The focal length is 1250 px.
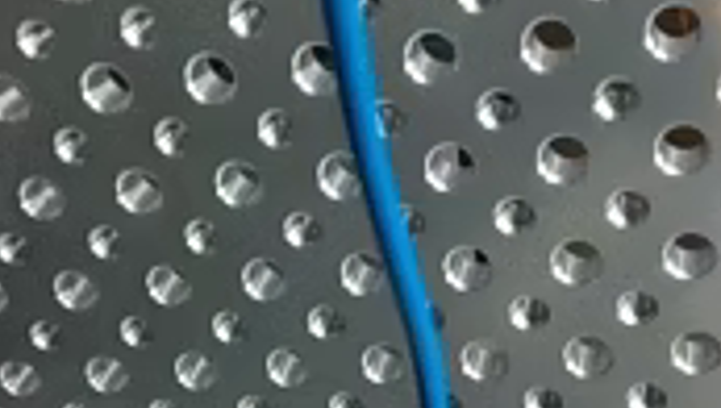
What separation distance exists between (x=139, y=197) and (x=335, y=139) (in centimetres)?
4.3

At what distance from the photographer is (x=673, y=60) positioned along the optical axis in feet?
0.669

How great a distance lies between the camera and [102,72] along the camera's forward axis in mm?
234

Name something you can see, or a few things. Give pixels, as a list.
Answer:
- blue cable (377, 185)

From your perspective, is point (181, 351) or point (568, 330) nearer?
point (568, 330)

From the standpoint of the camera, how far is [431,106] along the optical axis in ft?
0.714

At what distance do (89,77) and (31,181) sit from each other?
2.6 centimetres

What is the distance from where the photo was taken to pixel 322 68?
0.226 metres

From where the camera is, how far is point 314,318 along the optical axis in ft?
0.802

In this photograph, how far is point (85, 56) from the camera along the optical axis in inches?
9.06

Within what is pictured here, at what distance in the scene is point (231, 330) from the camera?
0.252 metres

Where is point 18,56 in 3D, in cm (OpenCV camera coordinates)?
(-6.1, -2.6, 23.4)

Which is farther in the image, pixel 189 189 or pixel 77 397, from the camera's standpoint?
pixel 77 397

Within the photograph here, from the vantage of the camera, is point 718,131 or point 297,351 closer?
point 718,131

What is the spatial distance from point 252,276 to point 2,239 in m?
0.050

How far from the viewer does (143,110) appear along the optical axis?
0.761 ft

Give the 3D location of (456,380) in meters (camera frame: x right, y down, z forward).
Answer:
(0.019, 0.034, 0.241)

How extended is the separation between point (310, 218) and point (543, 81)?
0.054 m
